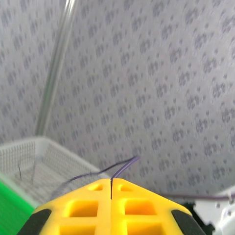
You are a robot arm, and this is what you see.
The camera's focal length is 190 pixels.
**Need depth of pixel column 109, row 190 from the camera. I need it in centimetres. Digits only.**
7.7

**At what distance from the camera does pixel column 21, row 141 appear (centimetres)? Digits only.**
65.7

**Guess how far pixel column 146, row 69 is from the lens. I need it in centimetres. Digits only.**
72.1

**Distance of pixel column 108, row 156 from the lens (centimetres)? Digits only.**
83.0

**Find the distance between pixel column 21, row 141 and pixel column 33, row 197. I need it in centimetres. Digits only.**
19.8

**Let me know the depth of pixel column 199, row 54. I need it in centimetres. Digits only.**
64.8

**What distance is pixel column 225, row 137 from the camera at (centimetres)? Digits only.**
65.6

